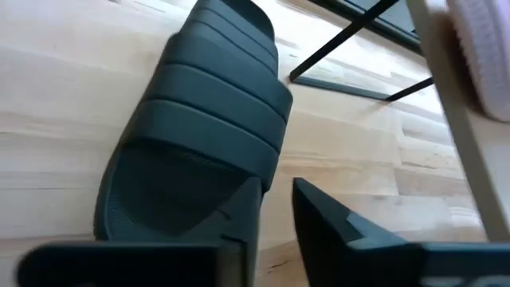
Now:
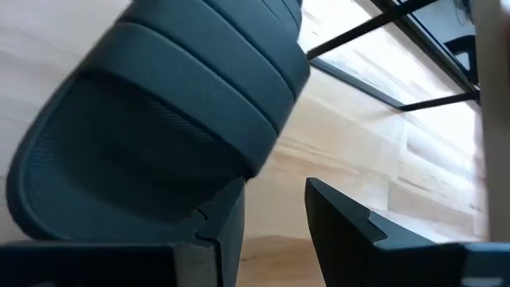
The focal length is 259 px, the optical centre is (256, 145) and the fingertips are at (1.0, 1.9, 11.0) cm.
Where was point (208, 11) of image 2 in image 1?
[205, 76]
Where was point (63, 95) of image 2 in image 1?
[117, 162]
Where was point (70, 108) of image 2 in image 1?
[123, 170]
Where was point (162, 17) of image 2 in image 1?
[173, 90]
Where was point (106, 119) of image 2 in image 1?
[149, 171]
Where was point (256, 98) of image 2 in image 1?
[255, 129]
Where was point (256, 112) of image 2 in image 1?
[257, 140]
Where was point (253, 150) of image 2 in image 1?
[262, 169]
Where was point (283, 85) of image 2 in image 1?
[274, 114]
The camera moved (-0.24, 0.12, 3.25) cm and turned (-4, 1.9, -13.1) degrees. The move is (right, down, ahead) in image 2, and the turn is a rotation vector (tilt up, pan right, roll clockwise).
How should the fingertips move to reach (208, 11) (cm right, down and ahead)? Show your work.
In image 1: (205, 76)
Lens distortion: small
With the camera's turn undone = (205, 76) rotated by (4, -1.9, 13.1) degrees = (214, 45)
Shift in y = 45 - 11 = 34 px
Pixels from centre = 45 - 145 = -100 px
Depth = (focal length * move down - pixels from centre * move ahead) / shift = (259 * 0.12 - (-100) * 3.25) / 34 = (31.08 - (-325)) / 34 = 356.08 / 34 = 10.5 cm
Right of the camera = (x - centre x) * depth / focal length = (208 - 256) * 10.5 / 259 = -1.9 cm
Down from the camera = (y - centre y) * depth / focal length = (11 - 145) * 10.5 / 259 = -5.4 cm
From the fingertips = (right, down, depth) - fingertips = (-1.9, -5.4, 10.5) - (1.0, 1.9, 11.0) = (-2.9, -7.3, -0.5) cm
Between the fingers? no
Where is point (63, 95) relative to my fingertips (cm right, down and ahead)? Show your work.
In image 1: (117, 162)
Lens distortion: small
With the camera's turn undone = (117, 162) rotated by (4, -1.9, 13.1) degrees = (107, 111)
Shift in x = 107 - 63 = 44 px
Pixels from centre = 107 - 256 = -149 px
Depth = (focal length * move right - pixels from centre * move ahead) / shift = (259 * (-0.24) - (-149) * 3.25) / 44 = (-62.16 - (-484.25)) / 44 = 422.09 / 44 = 9.6 cm
Right of the camera ~ -7.3 cm
Down from the camera ~ -1.9 cm
From the fingertips = (right, down, depth) - fingertips = (-7.3, -1.9, 9.6) - (1.0, 1.9, 11.0) = (-8.3, -3.8, -1.4) cm
Between the fingers? no
